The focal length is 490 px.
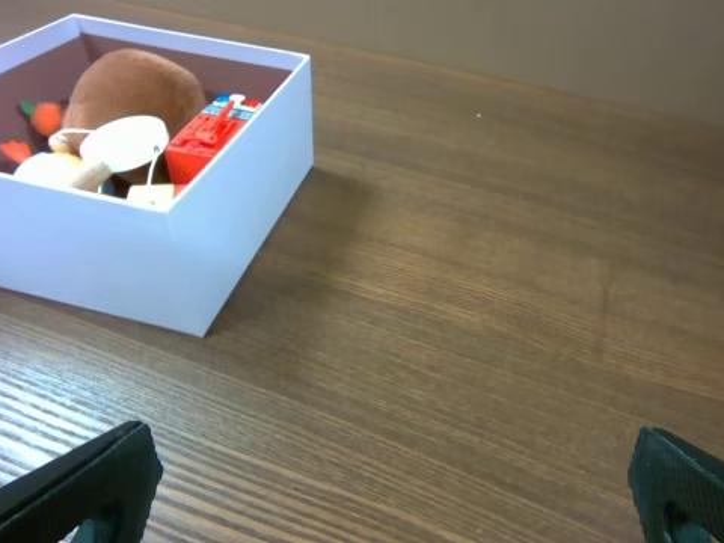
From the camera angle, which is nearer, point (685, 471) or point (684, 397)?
point (685, 471)

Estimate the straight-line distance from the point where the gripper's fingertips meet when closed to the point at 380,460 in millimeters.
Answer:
153

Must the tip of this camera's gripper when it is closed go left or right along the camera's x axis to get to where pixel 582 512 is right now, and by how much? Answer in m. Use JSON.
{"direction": "right", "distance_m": 0.097}

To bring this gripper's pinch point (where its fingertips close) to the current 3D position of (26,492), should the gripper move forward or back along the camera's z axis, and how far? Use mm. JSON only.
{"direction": "back", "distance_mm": 26}

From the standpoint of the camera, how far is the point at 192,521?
0.22 metres

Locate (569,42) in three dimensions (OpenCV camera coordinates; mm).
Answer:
(228, -251, 520)

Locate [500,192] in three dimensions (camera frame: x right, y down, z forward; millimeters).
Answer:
(116, -66, 402)

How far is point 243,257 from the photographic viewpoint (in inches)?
12.38

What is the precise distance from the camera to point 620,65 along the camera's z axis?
51.6 centimetres

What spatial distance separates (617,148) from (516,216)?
17.4cm

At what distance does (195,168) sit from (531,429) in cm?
24.3

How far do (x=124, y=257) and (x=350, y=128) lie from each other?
271 mm

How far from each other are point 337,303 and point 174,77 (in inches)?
7.62

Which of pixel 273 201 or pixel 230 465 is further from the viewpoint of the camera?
pixel 273 201

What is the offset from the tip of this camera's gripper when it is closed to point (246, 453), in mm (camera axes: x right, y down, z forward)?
(-61, 52, 143)

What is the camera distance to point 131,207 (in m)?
0.22

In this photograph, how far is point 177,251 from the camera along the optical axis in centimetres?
23.7

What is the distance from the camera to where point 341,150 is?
1.427 ft

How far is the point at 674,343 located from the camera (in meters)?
0.29

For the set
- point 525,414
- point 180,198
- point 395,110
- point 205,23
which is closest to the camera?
point 180,198

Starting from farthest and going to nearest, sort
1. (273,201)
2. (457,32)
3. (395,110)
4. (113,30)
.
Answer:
(457,32), (395,110), (113,30), (273,201)

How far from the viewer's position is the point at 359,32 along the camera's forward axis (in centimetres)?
59.5

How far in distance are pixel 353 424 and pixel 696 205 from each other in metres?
0.36

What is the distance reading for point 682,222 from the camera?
385 mm

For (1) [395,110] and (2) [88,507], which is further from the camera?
(1) [395,110]

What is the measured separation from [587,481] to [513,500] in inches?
1.58

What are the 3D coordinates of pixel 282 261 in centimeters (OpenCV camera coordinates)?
(-5.2, -0.7, 33.1)
